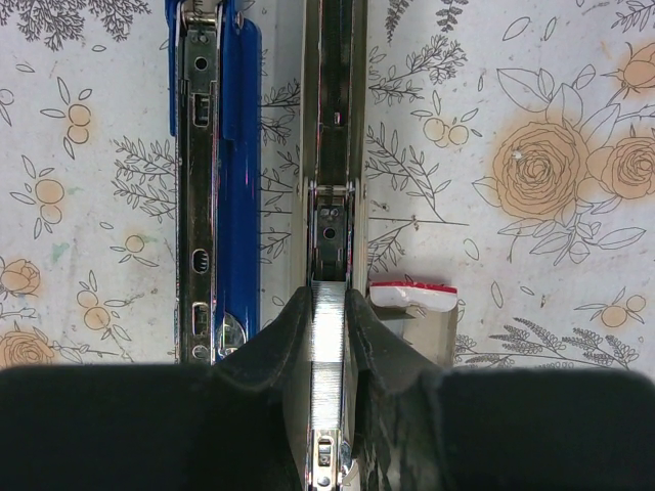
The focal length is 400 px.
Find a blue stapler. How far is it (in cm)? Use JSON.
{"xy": [215, 45], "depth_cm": 13.7}
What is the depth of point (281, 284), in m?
0.18
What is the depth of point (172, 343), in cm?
18.9
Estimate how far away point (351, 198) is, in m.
0.14
